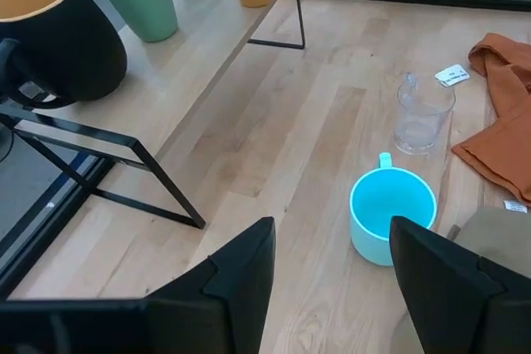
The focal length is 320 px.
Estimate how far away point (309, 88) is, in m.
0.567
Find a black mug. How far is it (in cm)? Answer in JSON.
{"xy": [60, 48], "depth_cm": 31.1}
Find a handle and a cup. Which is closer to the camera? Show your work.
Handle: pixel (5, 55), depth: about 29.4 cm
Cup: pixel (425, 98), depth: about 51.2 cm
Comparison: 29.4 < 51.2
Closer: handle
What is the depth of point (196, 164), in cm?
49.8
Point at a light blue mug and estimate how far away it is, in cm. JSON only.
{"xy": [392, 193], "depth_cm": 37.4}
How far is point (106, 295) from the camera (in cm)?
39.7
